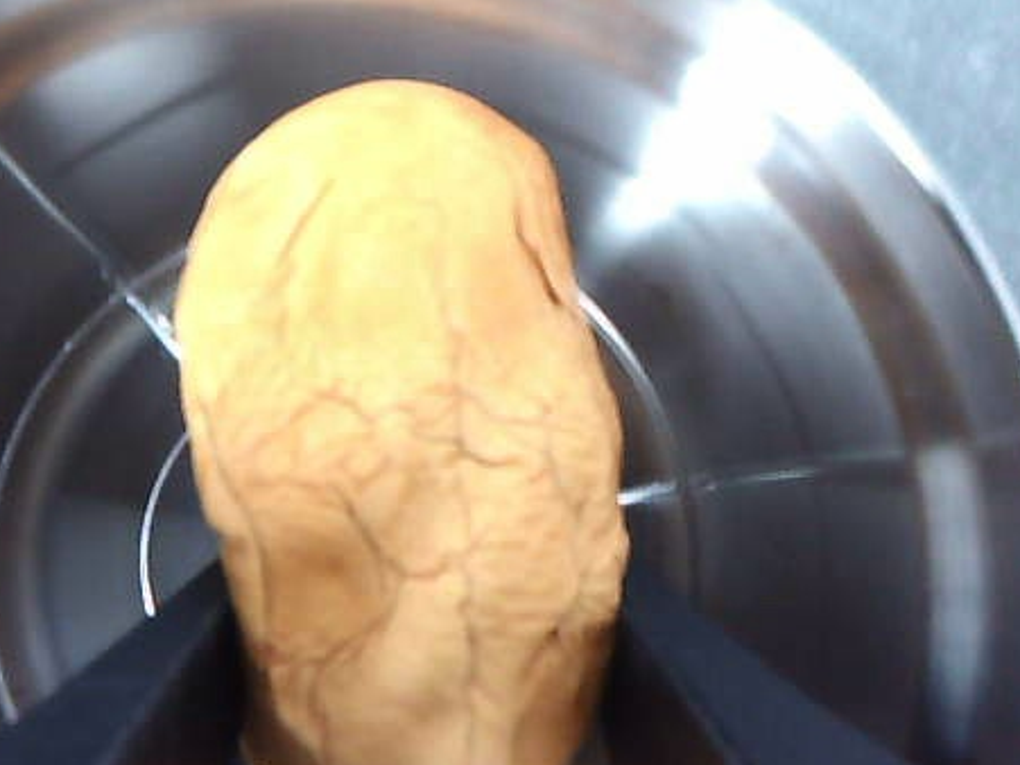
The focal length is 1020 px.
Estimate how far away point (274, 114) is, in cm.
13.6
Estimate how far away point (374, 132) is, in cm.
9.9
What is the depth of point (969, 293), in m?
0.11
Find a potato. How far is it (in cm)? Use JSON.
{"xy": [401, 404], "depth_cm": 9.0}
